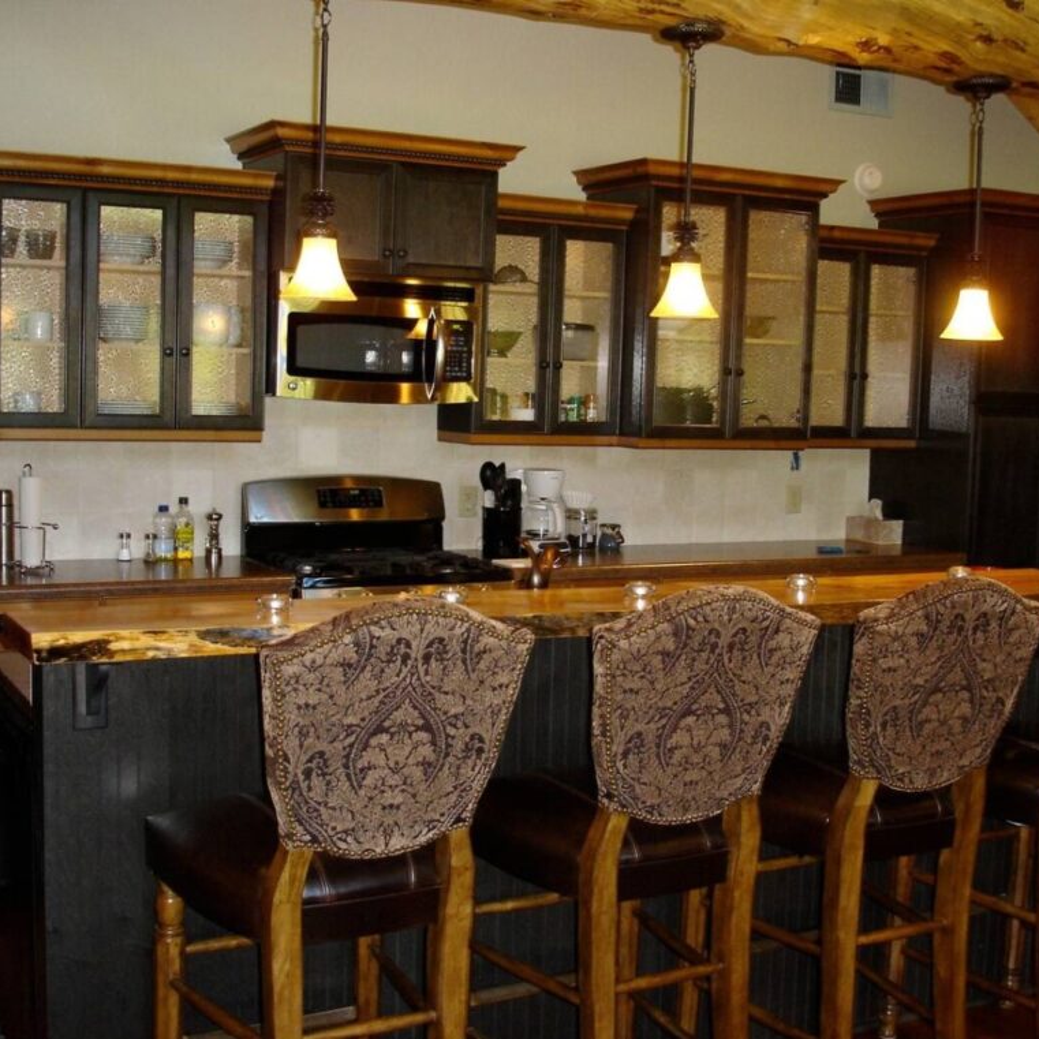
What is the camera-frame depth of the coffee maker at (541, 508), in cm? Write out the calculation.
Edge pixels: (543, 467), (543, 541)
True size across the view ~ 27.9 cm
Size in the image = 541 - 467 = 74 px
Focal length ~ 1530 px
Depth = focal length * true size / size in the image = 1530 * 27.9 / 74 = 576.9 cm
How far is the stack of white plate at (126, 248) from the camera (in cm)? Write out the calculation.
Edge pixels: (99, 246), (157, 250)
True size across the view ~ 18.7 cm
Size in the image = sqrt((157 - 99)**2 + (250 - 246)**2) = 58 px
Depth = focal length * true size / size in the image = 1530 * 18.7 / 58 = 493.3 cm
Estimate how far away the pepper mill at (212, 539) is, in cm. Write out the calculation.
Edge pixels: (214, 508), (214, 571)
True size across the view ~ 21.8 cm
Size in the image = 571 - 508 = 63 px
Depth = focal length * true size / size in the image = 1530 * 21.8 / 63 = 529.4 cm
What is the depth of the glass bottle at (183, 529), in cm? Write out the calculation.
Edge pixels: (184, 496), (183, 561)
True size across the view ~ 22.4 cm
Size in the image = sqrt((184 - 183)**2 + (561 - 496)**2) = 65 px
Depth = focal length * true size / size in the image = 1530 * 22.4 / 65 = 527.3 cm
